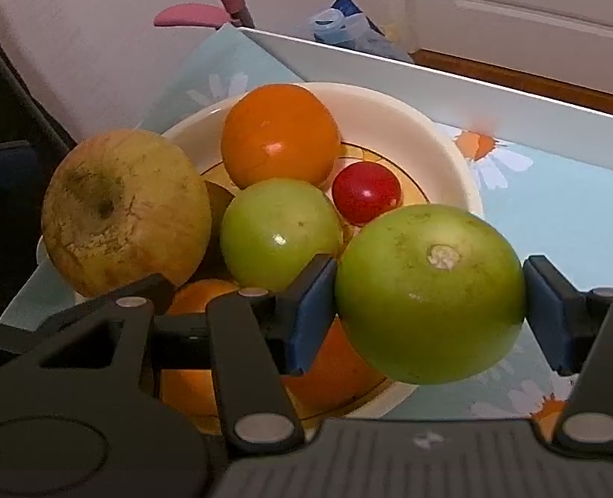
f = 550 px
**What's the depth of point x=389, y=186 in this frame?**
The distance between the lens and point x=389, y=186 is 0.258 meters.

**What's the camera depth reading for point x=65, y=10?**
Measured from the camera, point x=65, y=10 is 0.683 meters away.

**Order point x=392, y=64 and point x=589, y=70 by distance to the camera: which is closest?**
Depth-wise, of point x=392, y=64 and point x=589, y=70, the nearer is point x=392, y=64.

**How distant is point x=459, y=114 from point x=589, y=70?**
A string stretched from point x=589, y=70 to point x=459, y=114 would measure 1.121 meters.

